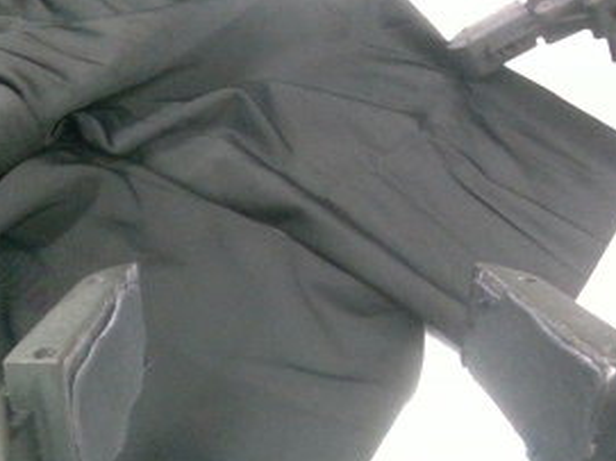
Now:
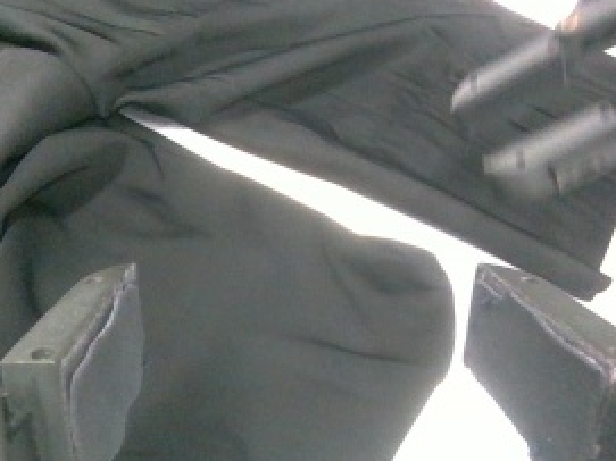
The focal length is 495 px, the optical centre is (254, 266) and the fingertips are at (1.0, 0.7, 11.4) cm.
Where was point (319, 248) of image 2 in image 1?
[290, 273]
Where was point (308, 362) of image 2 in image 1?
[283, 382]
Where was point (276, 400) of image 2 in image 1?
[252, 420]
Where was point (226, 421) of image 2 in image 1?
[203, 442]
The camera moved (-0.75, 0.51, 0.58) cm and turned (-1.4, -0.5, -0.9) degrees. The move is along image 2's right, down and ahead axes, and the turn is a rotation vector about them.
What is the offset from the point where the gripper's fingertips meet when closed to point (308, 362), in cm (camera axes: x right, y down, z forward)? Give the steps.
In image 1: (283, 382)
Lens distortion: small
Without the rotation = (283, 382) rotated by (1.4, 0.5, 0.9) degrees = (285, 370)
Parallax in x = 285 − 308 = -23 px
Pixels from centre = 285 − 254 = 31 px
Depth = (focal length × move right − pixels from centre × move ahead) / parallax = (495 × (-0.75) − 31 × 0.58) / (-23) = (-371.25 − 17.98) / (-23) = -389.23 / (-23) = 16.9 cm
Right of the camera = (x − centre x) × depth / focal length = (308 − 254) × 16.9 / 495 = 1.8 cm
Down from the camera = (y − centre y) × depth / focal length = (362 − 266) × 16.9 / 495 = 3.3 cm
From the fingertips = (right, down, depth) − fingertips = (1.8, 3.3, 16.9) − (1.0, 0.7, 11.4) = (0.8, 2.6, 5.5) cm
Would closing now pinch that exact spot? no
